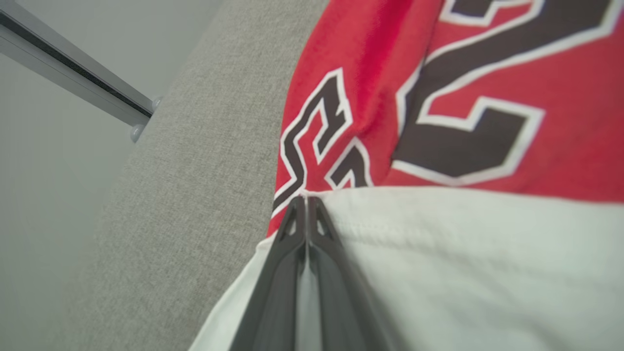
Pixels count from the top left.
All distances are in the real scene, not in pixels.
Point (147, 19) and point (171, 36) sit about 5 centimeters from each other.
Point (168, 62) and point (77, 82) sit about 15 centimeters from each other.
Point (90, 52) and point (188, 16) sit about 19 centimeters from each other.
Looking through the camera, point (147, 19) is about 40 centimeters away.
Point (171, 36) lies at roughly 44 centimeters from the camera.
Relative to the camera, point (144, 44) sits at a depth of 41 centimeters.
